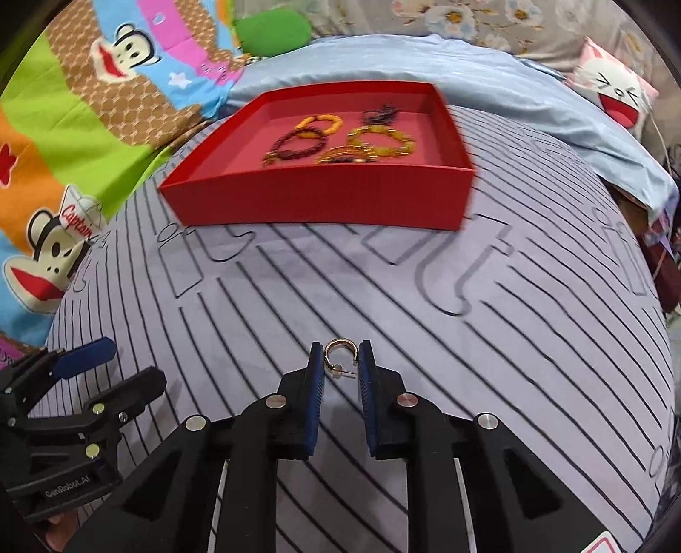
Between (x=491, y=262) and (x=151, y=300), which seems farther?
(x=151, y=300)

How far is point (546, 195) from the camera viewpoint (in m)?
0.18

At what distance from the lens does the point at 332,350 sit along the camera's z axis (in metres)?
0.14

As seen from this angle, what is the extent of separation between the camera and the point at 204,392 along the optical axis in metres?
0.13

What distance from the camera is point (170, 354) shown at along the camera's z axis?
5.81 inches

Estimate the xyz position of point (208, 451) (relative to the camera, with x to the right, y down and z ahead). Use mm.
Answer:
(-39, 48, 59)

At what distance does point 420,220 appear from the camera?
16.8 cm

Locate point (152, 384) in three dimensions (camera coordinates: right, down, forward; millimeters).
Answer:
(-101, 53, 107)

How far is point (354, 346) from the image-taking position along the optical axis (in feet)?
0.45

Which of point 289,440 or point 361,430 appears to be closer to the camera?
point 289,440

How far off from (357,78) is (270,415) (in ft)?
1.73

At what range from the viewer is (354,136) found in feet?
0.84

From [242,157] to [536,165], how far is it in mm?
342

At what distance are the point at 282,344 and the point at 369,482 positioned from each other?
88mm

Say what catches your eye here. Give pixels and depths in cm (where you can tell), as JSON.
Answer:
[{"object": "light blue sheet", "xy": [489, 72]}, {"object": "small gold hoop earring", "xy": [339, 351]}, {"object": "bright cartoon blanket", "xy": [63, 141]}, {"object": "striped grey cloth", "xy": [510, 340], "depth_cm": 12.5}, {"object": "pink face pillow", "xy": [613, 94]}, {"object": "red tray", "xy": [322, 208], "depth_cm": 17.4}]

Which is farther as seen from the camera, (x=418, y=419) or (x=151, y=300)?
(x=151, y=300)

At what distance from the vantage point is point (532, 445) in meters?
0.09

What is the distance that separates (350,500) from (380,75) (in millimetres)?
560
